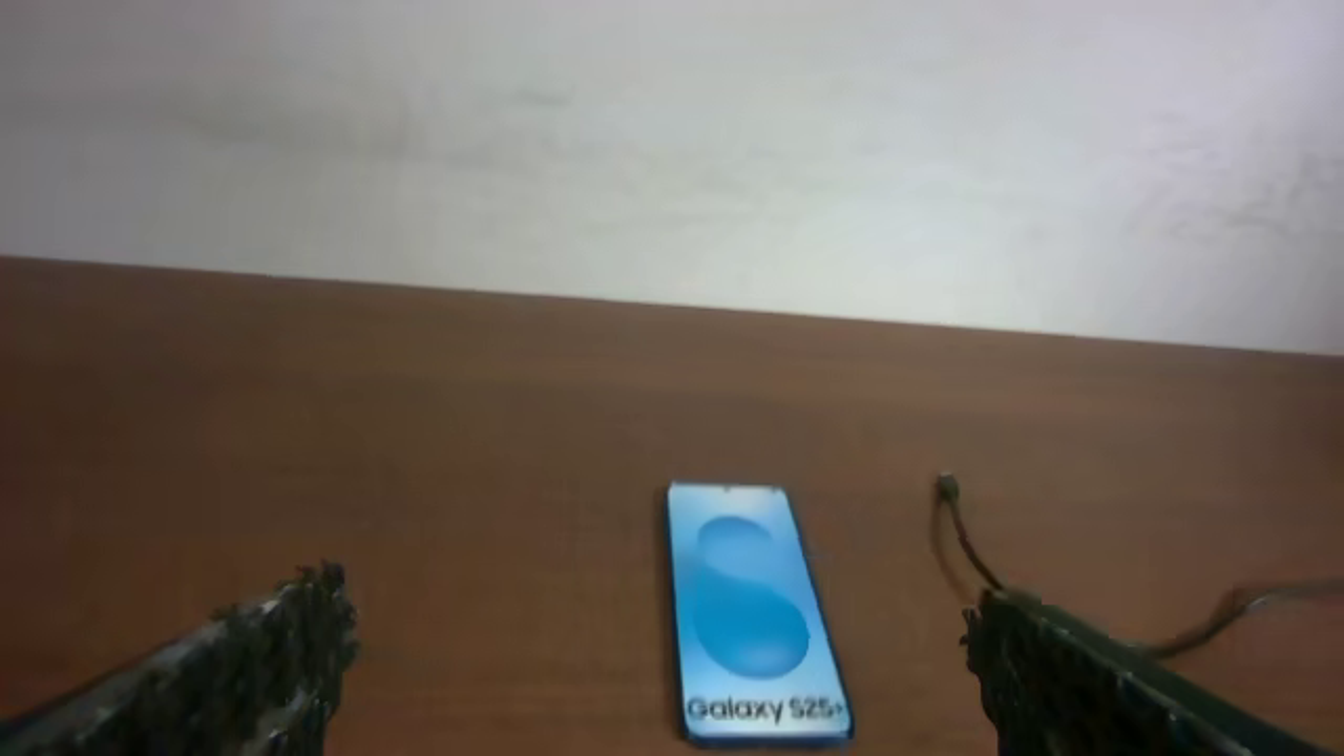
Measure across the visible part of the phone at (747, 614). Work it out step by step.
Physical size ~ 7.2 cm
Opposite edges: (676, 619), (819, 609)
Size in the image = sqrt((819 - 676)**2 + (619 - 609)**2) = 143 px
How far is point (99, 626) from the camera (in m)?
0.30
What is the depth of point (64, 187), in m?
0.55
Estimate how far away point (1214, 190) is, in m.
0.61
